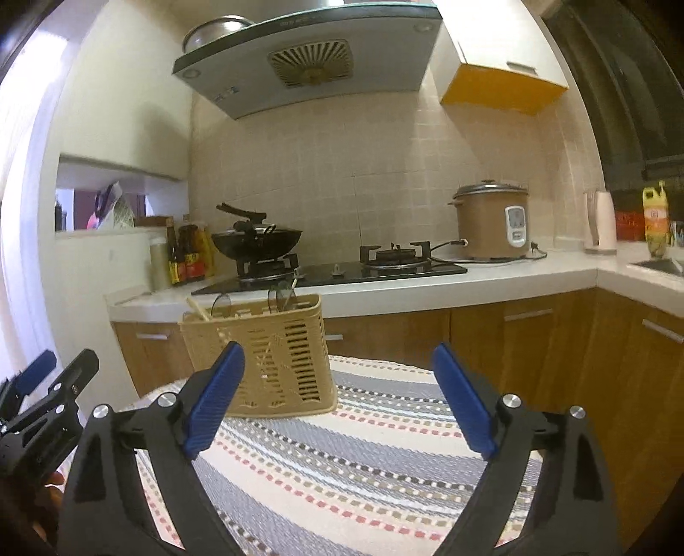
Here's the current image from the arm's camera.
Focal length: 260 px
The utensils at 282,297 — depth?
Its depth is about 334 mm.
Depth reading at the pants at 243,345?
The camera can't see the pants from here.
